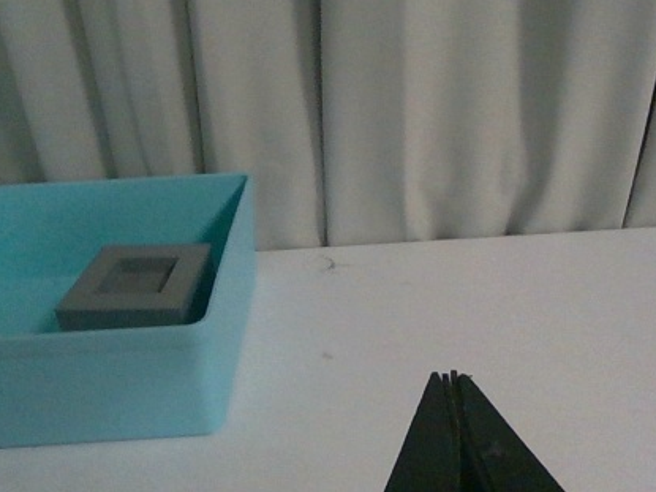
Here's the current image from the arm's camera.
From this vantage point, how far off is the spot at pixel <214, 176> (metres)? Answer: The spot at pixel <214, 176> sits about 0.595 metres away.
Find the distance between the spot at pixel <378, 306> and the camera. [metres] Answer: The camera is 0.573 metres from the spot at pixel <378, 306>.
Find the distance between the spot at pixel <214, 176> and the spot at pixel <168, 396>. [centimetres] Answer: The distance is about 23.4 centimetres.
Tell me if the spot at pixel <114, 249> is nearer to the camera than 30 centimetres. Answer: nope
